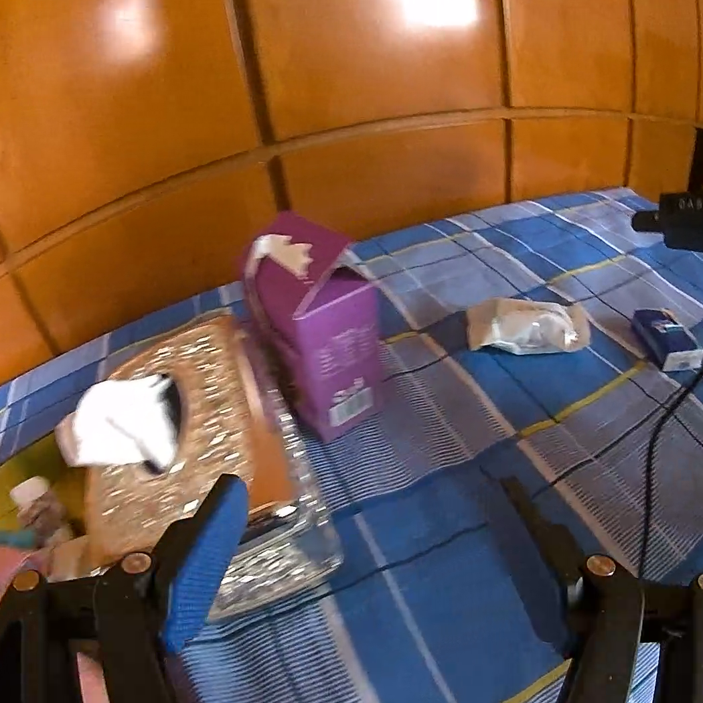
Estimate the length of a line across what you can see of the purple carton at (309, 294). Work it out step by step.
True span ≈ 16.5 cm
Opposite edges: (276, 219), (364, 418)
Apparent span = √((364 − 276)² + (418 − 219)²) = 218 px
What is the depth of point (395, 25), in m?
0.405
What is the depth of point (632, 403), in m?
0.298
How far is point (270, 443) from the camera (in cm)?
18.7
